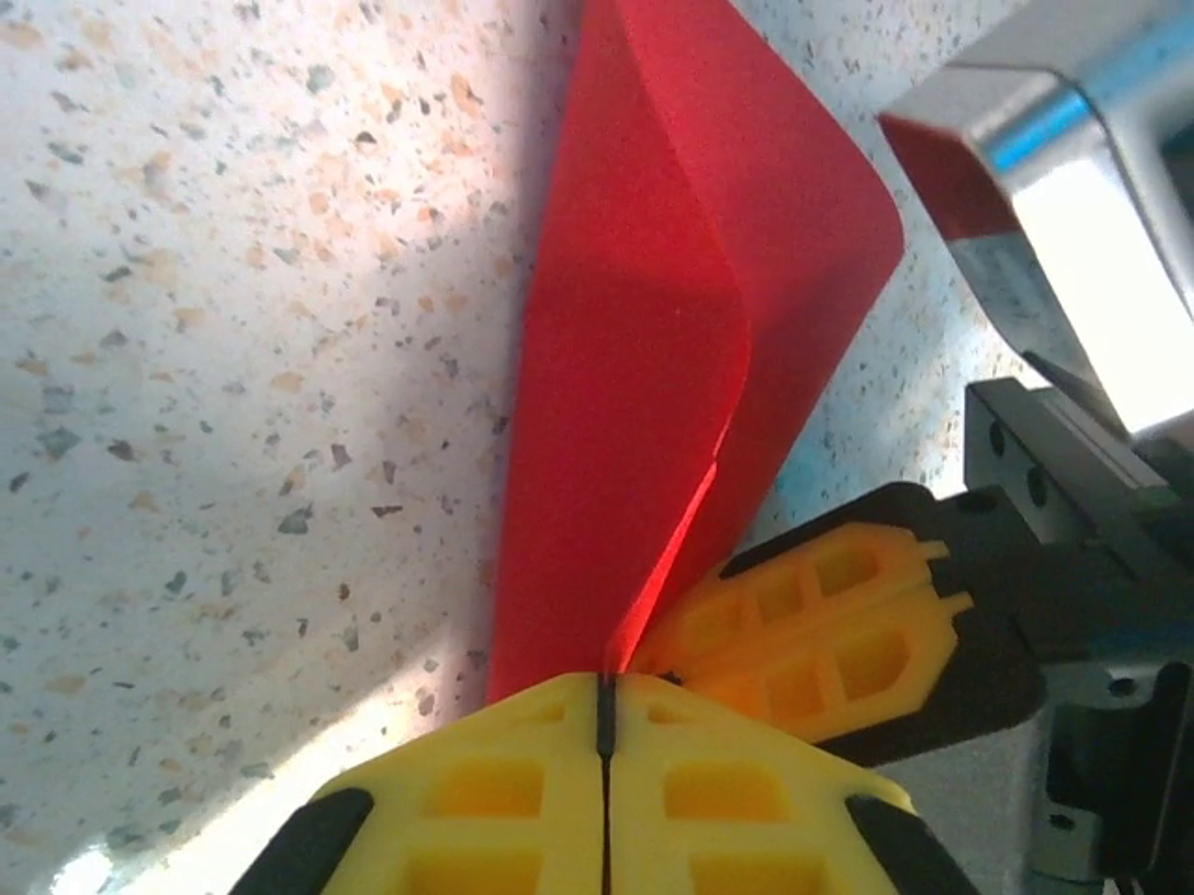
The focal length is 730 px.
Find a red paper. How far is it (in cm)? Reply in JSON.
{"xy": [719, 247], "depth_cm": 10.9}
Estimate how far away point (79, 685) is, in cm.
7.9
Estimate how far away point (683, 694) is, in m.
0.082
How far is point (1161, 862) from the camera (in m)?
0.093
